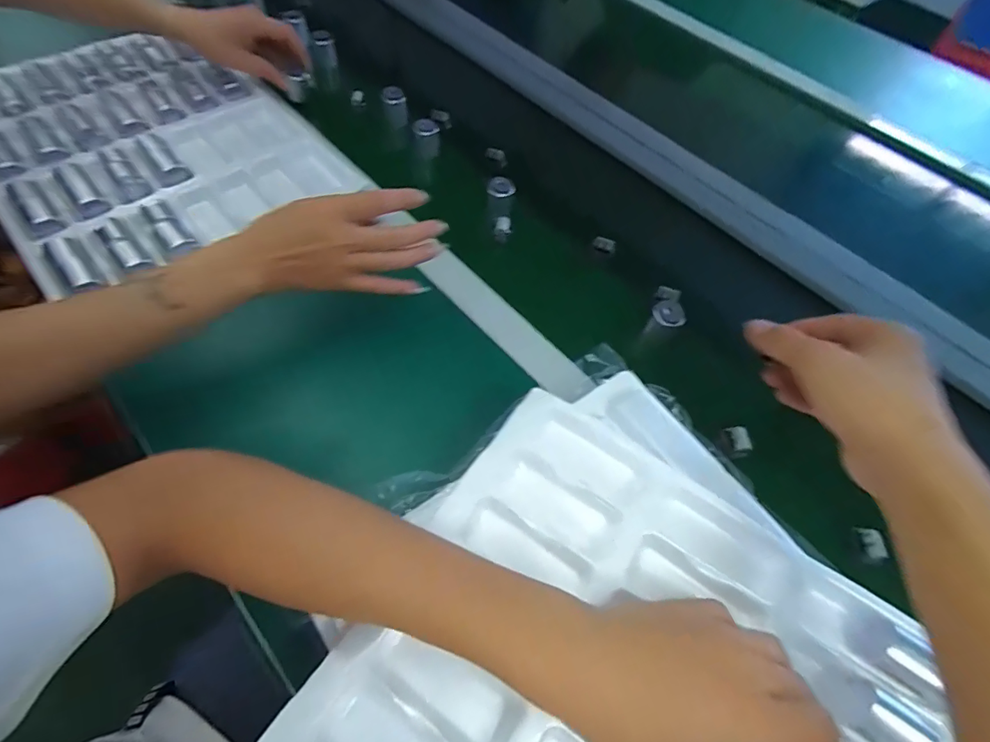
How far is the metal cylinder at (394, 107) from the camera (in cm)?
64.3
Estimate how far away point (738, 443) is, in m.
0.42
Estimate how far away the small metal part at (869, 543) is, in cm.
38.9
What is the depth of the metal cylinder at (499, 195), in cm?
55.3
